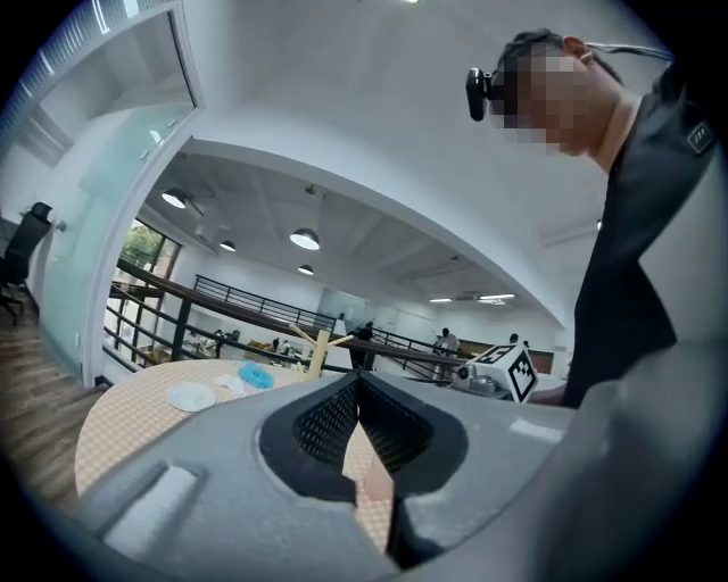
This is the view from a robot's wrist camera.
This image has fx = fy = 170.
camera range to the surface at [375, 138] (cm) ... 138.6
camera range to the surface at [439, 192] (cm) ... 154.2
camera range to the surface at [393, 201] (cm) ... 135.7
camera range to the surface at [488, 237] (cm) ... 174.5
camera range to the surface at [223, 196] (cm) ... 372.9
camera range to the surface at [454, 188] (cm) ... 163.4
